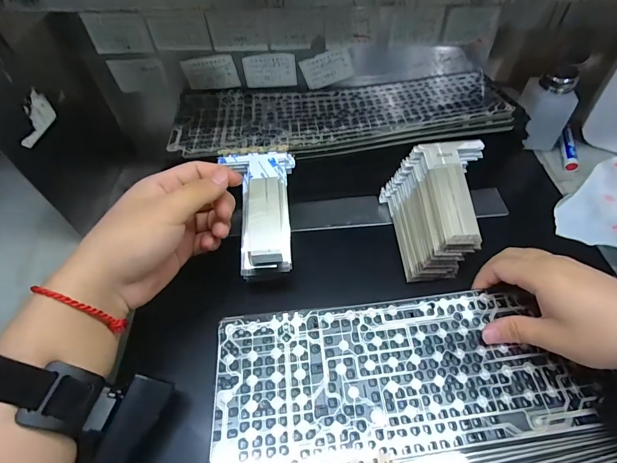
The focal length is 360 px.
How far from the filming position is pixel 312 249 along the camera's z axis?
40.2 cm

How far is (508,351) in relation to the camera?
0.289m

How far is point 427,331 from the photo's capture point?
0.998 ft

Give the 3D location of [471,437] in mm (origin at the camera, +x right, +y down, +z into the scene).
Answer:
(119, 150, 252)

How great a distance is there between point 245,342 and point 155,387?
0.071m

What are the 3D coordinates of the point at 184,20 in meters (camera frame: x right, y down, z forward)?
(-0.130, -0.224, 0.396)

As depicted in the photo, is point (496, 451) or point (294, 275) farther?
point (294, 275)

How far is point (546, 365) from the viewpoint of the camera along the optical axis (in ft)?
0.918

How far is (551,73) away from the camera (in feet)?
1.346

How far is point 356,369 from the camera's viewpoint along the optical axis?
288 millimetres

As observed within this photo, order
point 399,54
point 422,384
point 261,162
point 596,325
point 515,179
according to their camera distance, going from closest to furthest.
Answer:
point 596,325
point 422,384
point 261,162
point 399,54
point 515,179

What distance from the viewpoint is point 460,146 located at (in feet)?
1.185

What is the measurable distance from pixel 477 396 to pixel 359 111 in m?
0.309

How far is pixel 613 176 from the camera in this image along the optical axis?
15.44 inches

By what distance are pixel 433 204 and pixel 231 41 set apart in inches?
11.34

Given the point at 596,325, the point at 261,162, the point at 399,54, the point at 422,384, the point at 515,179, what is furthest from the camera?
the point at 515,179

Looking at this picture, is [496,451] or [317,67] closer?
[496,451]

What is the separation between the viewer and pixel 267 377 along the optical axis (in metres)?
0.289

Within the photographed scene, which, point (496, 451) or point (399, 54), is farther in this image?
point (399, 54)

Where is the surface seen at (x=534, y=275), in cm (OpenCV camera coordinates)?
(17.7, 3.4, 26.7)

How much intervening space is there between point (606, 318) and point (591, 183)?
248 mm

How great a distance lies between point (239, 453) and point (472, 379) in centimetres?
18.3

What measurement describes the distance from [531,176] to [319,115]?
13.69 inches
